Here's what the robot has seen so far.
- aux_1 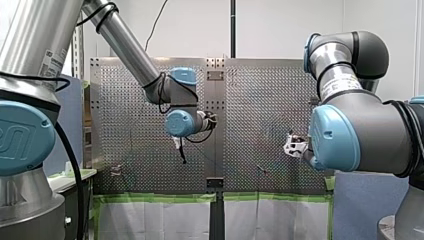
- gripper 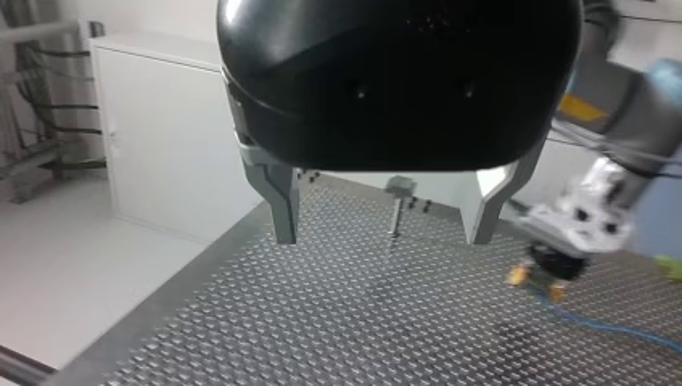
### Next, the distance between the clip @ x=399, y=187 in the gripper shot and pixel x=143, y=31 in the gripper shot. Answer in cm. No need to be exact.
I get 148cm.

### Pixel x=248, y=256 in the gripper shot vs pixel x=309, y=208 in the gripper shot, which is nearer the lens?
The closer one is pixel x=248, y=256 in the gripper shot.

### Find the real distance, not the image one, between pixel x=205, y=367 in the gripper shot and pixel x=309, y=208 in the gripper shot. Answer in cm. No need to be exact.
Around 40cm, point to point.

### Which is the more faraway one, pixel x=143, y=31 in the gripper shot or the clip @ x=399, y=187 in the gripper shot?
Pixel x=143, y=31 in the gripper shot is further away.

